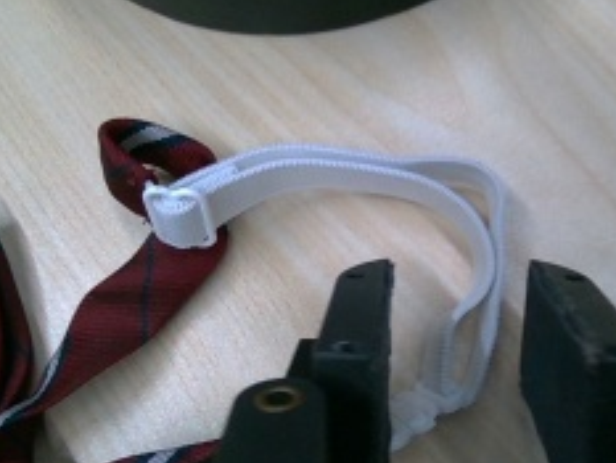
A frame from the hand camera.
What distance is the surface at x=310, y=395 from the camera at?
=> 6.8 cm.
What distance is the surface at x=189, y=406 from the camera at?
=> 11.8 cm.
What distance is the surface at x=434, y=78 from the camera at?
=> 13.1 cm.
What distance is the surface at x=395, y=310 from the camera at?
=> 11.5 cm.
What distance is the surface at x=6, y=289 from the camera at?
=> 13.2 cm.
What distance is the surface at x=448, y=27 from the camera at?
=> 13.5 cm.
